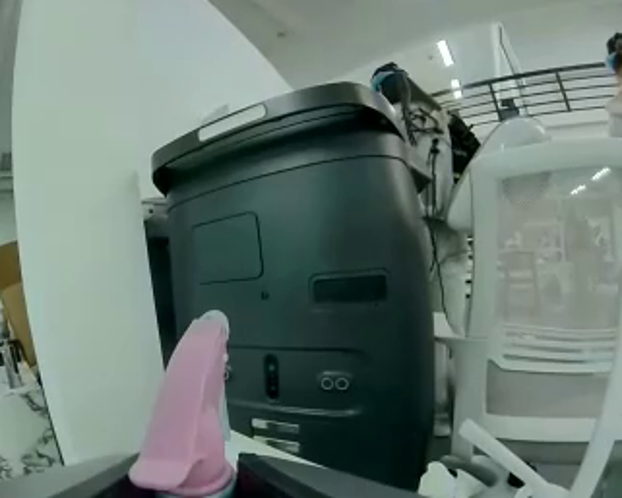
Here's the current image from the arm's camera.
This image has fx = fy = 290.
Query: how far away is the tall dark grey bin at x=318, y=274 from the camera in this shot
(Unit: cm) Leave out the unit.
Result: 50.5
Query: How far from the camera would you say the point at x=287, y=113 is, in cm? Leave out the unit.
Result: 46.6
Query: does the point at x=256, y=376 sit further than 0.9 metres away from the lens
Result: no
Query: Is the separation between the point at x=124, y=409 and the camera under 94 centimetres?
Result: yes
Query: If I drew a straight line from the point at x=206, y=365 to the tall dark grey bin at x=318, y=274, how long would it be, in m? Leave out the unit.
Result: 0.421
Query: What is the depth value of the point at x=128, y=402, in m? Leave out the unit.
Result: 0.454
